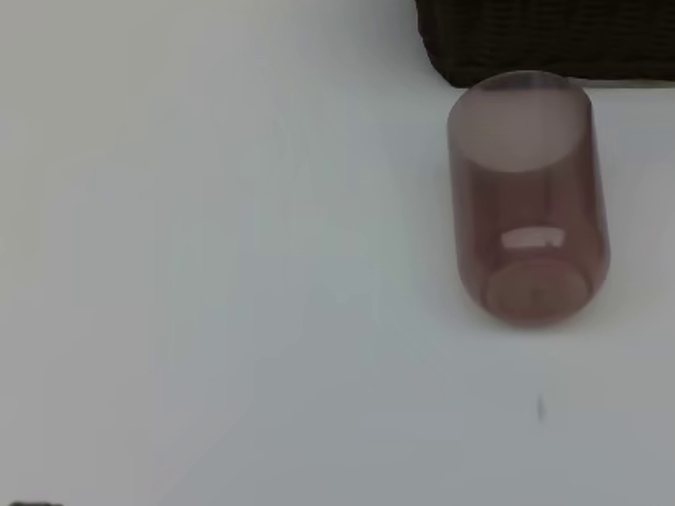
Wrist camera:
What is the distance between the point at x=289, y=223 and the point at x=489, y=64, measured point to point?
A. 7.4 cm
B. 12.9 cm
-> B.
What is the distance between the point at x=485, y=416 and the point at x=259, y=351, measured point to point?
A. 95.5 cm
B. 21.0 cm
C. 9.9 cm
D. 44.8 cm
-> C.
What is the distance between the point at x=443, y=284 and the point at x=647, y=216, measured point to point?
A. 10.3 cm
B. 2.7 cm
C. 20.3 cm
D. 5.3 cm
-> A.
